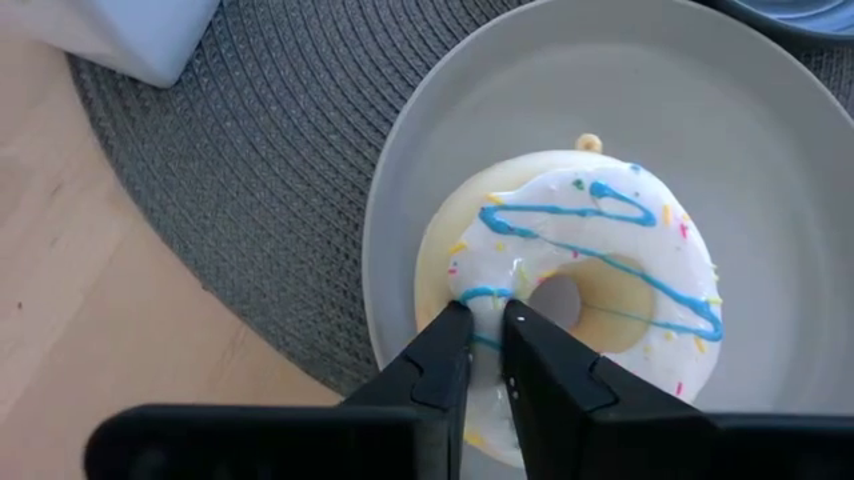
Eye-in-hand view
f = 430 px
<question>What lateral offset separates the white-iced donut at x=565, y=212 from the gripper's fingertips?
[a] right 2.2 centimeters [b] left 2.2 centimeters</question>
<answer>a</answer>
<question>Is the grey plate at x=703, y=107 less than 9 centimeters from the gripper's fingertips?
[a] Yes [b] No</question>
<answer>b</answer>
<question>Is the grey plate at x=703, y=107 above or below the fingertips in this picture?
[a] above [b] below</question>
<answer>a</answer>
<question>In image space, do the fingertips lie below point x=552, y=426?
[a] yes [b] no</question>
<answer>b</answer>
